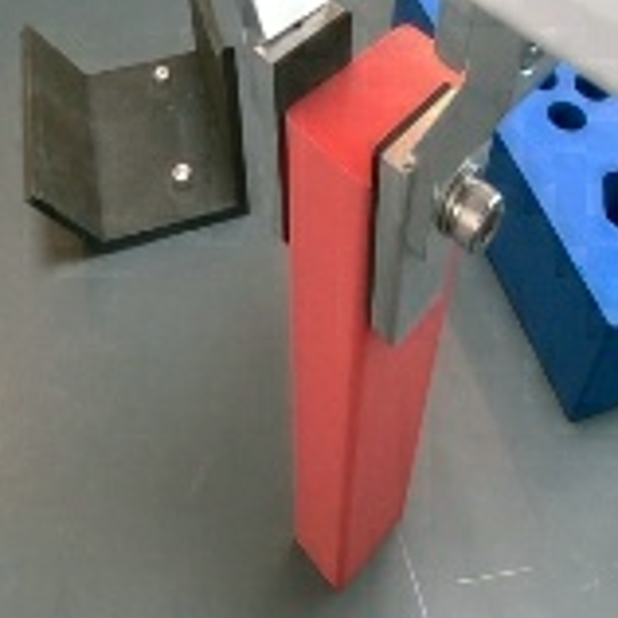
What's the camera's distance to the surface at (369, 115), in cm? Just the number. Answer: 13.6
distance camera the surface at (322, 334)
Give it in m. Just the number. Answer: 0.165
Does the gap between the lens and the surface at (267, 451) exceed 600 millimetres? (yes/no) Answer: no
